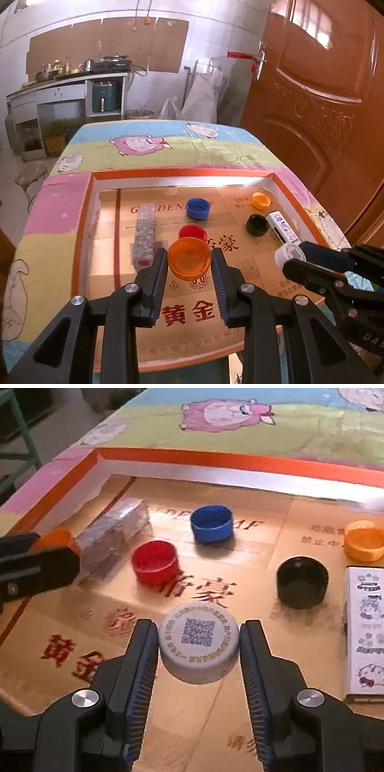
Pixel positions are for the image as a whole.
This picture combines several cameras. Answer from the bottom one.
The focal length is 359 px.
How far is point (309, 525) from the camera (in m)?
0.245
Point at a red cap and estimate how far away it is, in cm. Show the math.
Location: (154, 561)
Edge pixels: (146, 541), (166, 587)
Size in pixels = √((166 − 146)² + (587 − 541)²) = 50 px
True size ≈ 3.3 cm
Distance = focal length × true size / size in pixels = 359 × 3.3 / 50 = 23.7 cm
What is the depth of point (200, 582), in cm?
21.8
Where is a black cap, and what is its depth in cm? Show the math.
Location: (302, 582)
Edge pixels: (276, 582), (328, 582)
Size in pixels = 328 − 276 = 52 px
True size ≈ 2.9 cm
Distance = focal length × true size / size in pixels = 359 × 2.9 / 52 = 20.0 cm
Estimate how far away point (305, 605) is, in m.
0.190
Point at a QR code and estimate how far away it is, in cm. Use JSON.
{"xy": [200, 642], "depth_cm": 12.0}
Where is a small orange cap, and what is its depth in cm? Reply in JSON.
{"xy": [366, 539], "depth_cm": 21.4}
